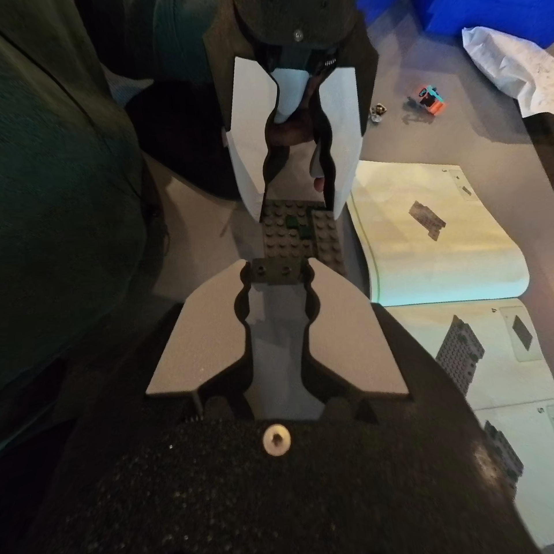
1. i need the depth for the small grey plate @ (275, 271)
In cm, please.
14.2
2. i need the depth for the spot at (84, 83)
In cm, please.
16.3
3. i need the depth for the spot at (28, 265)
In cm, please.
11.7
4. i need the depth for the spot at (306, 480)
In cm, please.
4.4
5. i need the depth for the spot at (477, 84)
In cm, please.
39.3
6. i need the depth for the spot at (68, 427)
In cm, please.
16.3
